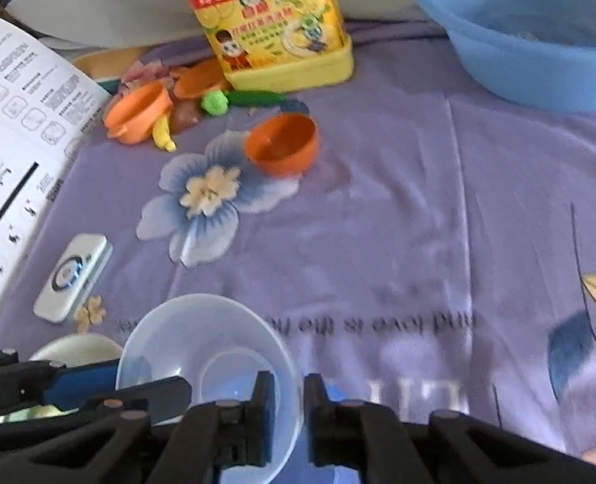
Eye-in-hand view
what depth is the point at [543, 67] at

289 mm

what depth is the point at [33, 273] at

442 mm

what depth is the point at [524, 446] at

68 mm

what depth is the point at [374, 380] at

254 mm

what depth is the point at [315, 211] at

356 mm

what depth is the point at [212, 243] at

371 mm

